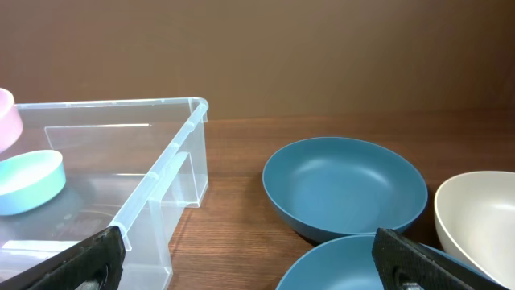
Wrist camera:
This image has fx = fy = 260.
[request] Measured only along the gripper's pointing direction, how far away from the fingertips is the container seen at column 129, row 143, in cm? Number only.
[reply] 30.5
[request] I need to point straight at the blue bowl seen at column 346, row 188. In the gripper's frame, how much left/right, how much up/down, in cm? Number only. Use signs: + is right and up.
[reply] (13.2, -14.7)
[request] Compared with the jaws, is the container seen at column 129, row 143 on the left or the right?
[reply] left
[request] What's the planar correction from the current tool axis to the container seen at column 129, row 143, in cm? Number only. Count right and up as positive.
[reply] (-20.2, -10.1)
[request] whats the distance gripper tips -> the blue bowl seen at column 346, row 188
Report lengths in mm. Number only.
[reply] 319
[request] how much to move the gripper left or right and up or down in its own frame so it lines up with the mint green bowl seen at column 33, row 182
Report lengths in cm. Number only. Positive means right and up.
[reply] (-30.8, -12.5)
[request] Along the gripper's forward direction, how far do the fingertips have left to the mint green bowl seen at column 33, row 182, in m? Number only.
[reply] 0.229
